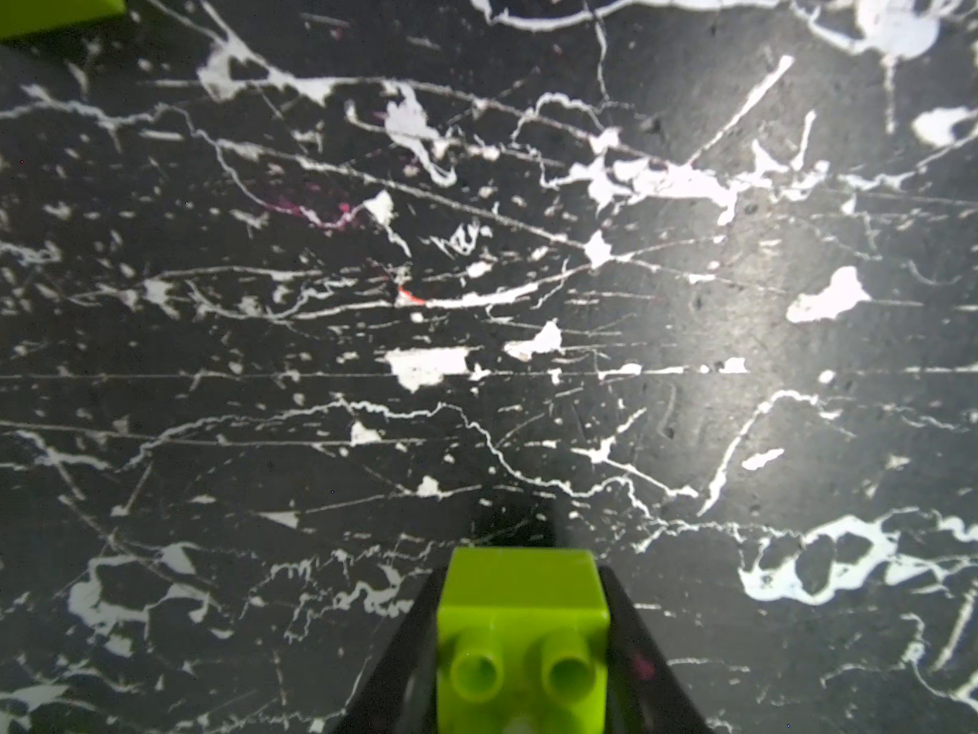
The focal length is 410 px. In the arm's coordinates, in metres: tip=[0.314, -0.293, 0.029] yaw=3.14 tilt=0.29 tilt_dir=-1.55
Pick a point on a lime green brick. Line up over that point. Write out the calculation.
Lime green brick: at (522, 602)
Spot straight below the gripper: (523, 591)
Gap right in the image ≈ 0.000 m
Gap up in the image ≈ 0.011 m (measured parallel to the ground, though from here the point appears below the landing spot)
Image right, in the arm's axes = (cos(yaw), sin(yaw)) = (cos(3.14), sin(3.14)) = (-1.000, 0.002)
Image up, in the arm's axes = (-sin(yaw), cos(yaw)) = (-0.002, -1.000)
Move = gap right * image right + gap up * image up = 0.000 * (-1.000, 0.002) + 0.011 * (-0.002, -1.000) = (0.000, -0.011) m
New position = tip + move = (0.314, -0.293) + (0.000, -0.011) = (0.314, -0.304) m
Length of the move = sqrt(0.000^2 + (-0.011)^2) = 0.011 m
Lined up before the move (within 0.02 m)? 0.011 < 0.02, so yes
